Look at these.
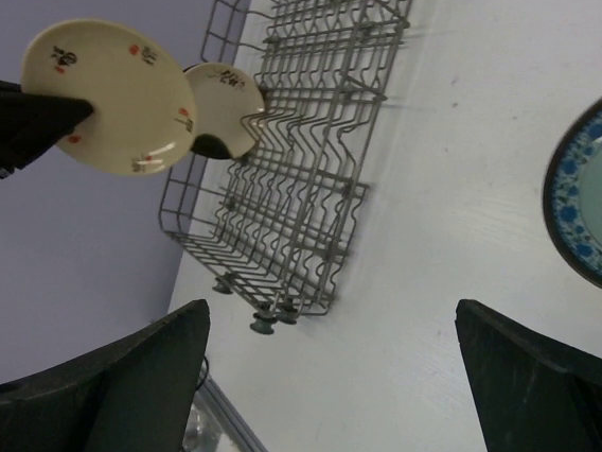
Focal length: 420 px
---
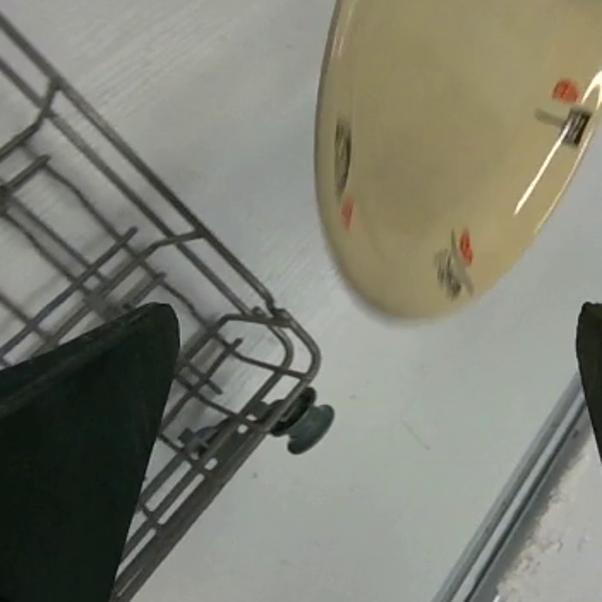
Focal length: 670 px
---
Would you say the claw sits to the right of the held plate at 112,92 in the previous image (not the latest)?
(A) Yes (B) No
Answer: (A)
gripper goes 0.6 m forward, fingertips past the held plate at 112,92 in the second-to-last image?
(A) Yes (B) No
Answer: (A)
